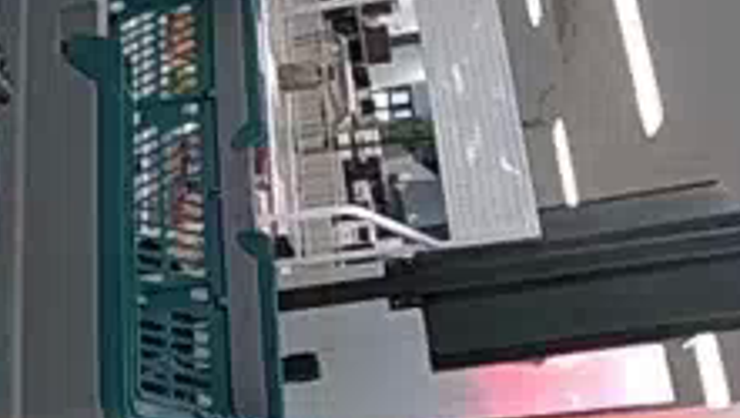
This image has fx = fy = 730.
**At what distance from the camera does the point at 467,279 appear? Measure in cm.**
about 156.2 centimetres

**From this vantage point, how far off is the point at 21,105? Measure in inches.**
about 12.5 inches

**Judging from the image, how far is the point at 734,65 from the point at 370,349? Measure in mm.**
about 2452 millimetres

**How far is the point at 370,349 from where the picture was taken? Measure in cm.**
about 231.5 centimetres

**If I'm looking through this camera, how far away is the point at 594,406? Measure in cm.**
about 220.1 centimetres

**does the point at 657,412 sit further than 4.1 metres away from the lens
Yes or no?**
no

